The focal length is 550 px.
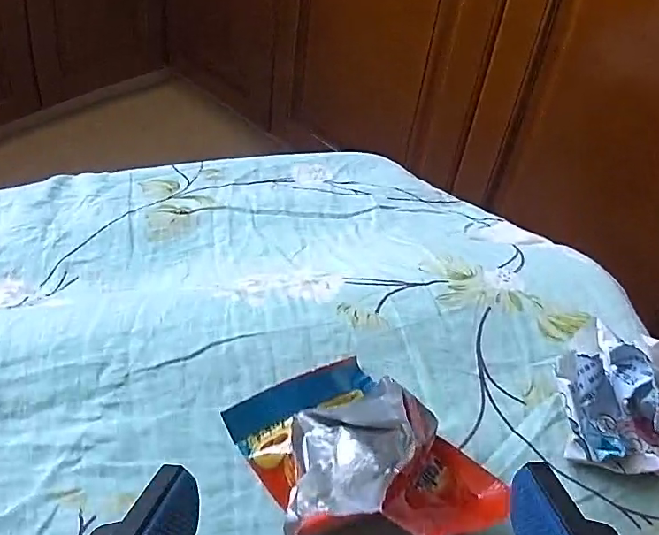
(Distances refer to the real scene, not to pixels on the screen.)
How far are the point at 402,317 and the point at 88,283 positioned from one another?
0.181m

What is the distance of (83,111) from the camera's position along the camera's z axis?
4.093 feet

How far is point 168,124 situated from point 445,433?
1182 mm

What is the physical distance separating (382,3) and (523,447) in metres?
0.735

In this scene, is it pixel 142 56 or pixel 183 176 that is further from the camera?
pixel 142 56

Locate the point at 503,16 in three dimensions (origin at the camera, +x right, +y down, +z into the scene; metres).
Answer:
(0.215, -0.324, 0.617)

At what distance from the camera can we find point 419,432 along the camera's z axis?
0.147 meters

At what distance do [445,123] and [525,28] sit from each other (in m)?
0.205

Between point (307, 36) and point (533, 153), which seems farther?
point (307, 36)

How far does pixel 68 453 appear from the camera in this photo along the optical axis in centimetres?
17.3

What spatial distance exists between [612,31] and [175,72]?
1127 millimetres

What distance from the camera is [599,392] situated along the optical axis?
177 mm

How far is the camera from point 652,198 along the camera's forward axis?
56.2cm

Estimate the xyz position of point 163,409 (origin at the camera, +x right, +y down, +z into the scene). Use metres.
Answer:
(-0.062, 0.052, 0.192)

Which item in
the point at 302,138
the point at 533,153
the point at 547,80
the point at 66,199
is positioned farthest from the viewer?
the point at 302,138

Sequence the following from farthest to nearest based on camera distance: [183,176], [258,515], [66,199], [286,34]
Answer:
1. [286,34]
2. [183,176]
3. [66,199]
4. [258,515]

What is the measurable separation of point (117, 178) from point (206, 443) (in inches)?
10.44

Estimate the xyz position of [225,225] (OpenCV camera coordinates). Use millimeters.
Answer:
(-66, -27, 343)

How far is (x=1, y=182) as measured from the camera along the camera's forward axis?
41.01 inches

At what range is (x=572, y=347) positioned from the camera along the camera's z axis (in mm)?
227

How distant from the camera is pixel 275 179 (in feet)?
1.303

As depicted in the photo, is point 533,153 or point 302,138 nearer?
point 533,153

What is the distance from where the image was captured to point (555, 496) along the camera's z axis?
0.090 meters
